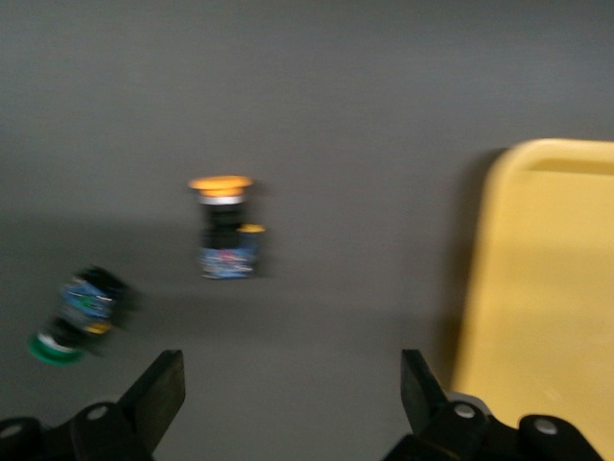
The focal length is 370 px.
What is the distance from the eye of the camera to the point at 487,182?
0.30 meters

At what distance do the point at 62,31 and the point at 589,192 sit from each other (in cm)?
43.4

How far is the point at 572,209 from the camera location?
0.30 meters

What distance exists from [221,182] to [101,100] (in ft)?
0.38

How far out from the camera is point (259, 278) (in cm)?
32.2

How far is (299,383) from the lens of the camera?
1.127 feet

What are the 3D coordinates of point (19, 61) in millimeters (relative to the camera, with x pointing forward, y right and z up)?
(286, -225, 132)

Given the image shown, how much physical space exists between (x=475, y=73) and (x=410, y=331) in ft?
0.72

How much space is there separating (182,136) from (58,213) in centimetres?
12.7

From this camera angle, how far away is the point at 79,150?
0.983ft

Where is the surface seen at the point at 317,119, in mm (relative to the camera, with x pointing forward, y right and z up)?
(293, 6, 89)

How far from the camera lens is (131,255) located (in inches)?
12.55

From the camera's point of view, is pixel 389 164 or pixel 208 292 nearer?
pixel 389 164

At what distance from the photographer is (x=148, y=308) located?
0.33 m

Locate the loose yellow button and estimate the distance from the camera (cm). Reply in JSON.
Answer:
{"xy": [252, 229], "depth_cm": 30.5}

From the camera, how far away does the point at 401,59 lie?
0.28 metres

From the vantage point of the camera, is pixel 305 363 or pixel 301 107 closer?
pixel 301 107
